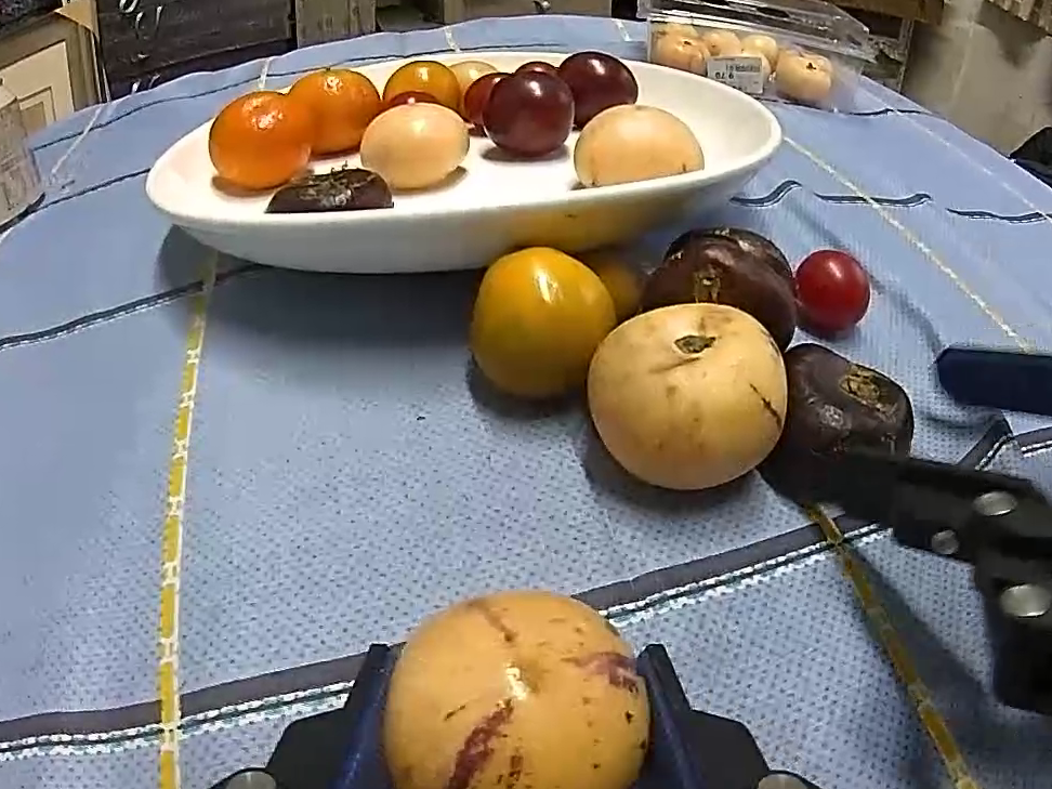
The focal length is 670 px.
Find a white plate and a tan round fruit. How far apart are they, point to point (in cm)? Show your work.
White plate: pixel (501, 205), depth ≈ 15.3 cm
Tan round fruit: pixel (518, 702), depth ≈ 9.1 cm
Offset in the image plane ≈ 10.1 cm
Depth offset = 15.3 − 9.1 = 6.2 cm
Straight-line distance = √(offset in the image plane² + depth offset²) = √(10.1² + 6.2²) = 11.9 cm
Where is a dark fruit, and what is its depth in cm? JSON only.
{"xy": [530, 112], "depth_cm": 24.0}
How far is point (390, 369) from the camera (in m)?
0.19
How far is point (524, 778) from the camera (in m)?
0.09
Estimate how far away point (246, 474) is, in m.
0.16
